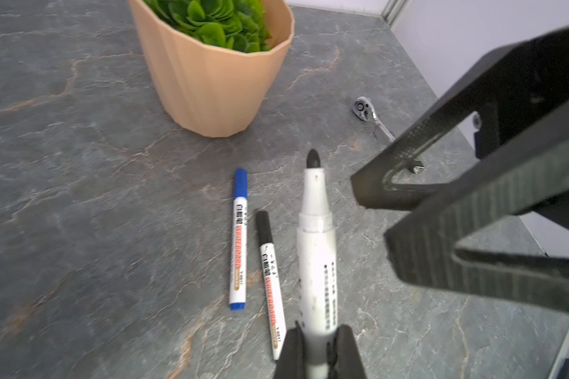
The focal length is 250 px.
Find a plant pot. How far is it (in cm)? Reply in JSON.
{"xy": [213, 82], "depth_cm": 21.2}
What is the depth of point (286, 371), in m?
0.074
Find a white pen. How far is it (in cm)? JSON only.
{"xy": [317, 231], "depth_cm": 8.5}
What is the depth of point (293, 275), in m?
0.268
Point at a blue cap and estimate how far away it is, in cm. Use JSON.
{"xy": [240, 174], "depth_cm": 27.9}
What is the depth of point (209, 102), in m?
0.233
